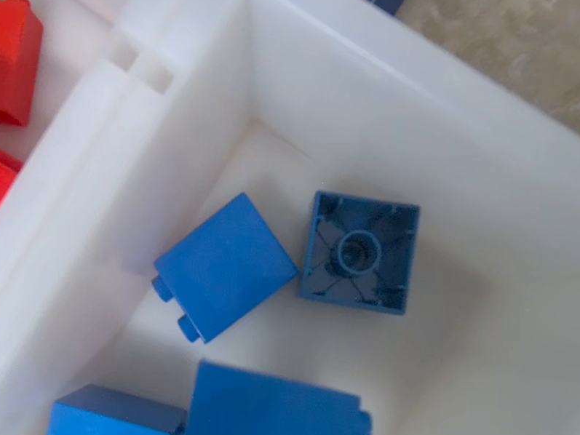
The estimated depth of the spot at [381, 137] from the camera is 13.3 cm.
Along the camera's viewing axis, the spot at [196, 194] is 16.6 cm out.
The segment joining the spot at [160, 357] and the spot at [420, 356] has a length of 9.2 cm.
